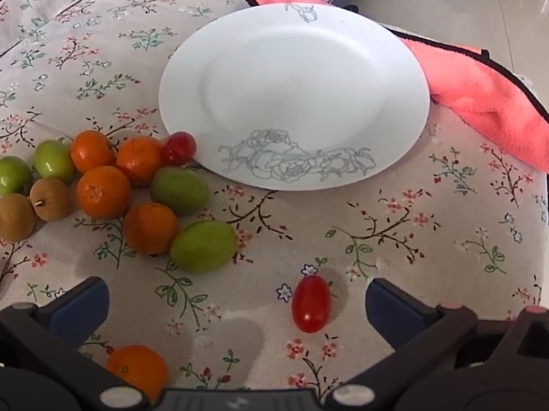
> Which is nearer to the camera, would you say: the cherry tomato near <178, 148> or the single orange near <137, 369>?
The single orange
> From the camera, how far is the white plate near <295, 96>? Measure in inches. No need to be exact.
Roughly 12 inches
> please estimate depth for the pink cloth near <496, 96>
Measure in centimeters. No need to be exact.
Roughly 26 centimeters
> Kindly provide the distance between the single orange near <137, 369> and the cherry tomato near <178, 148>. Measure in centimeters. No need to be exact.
Roughly 13 centimeters
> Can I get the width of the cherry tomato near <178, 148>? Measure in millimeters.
Roughly 22 millimeters
